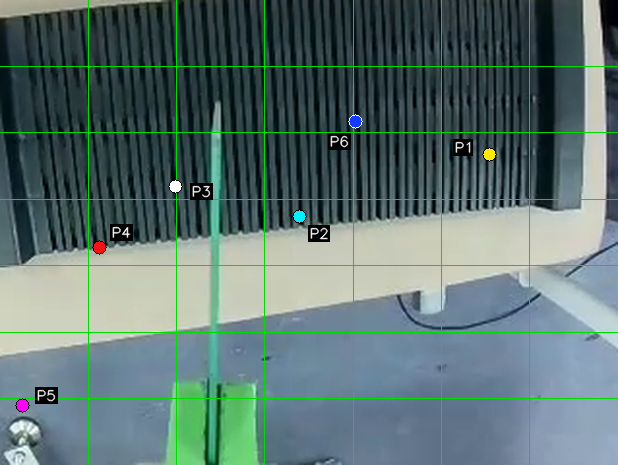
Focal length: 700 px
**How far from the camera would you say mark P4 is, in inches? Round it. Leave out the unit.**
20

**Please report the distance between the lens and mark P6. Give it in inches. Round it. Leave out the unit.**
21

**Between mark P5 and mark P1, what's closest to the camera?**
mark P1

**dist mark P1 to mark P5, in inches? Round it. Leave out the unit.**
52

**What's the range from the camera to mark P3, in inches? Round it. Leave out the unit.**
20

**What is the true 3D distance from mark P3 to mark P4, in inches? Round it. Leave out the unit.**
3

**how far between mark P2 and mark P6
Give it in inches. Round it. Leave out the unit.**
3

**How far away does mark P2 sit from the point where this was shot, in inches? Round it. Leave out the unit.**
21

